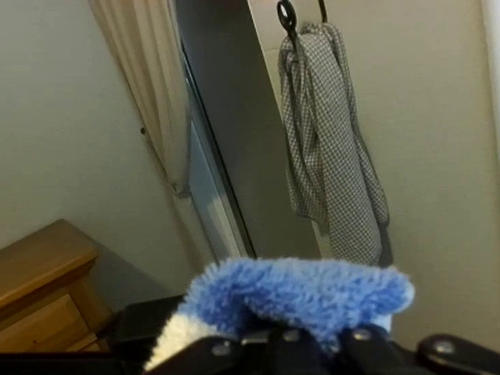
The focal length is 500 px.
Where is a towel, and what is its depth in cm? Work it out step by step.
Location: (336, 192)
Edge pixels: (289, 159), (362, 139)
Apparent size = √((362 − 289)² + (159 − 139)²) = 76 px
Real size ≈ 17.5 cm
Distance from the camera = focal length × real size / apparent size = 500 × 17.5 / 76 = 115.1 cm
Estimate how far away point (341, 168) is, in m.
1.108
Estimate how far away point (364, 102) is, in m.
1.086
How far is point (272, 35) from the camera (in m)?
1.130
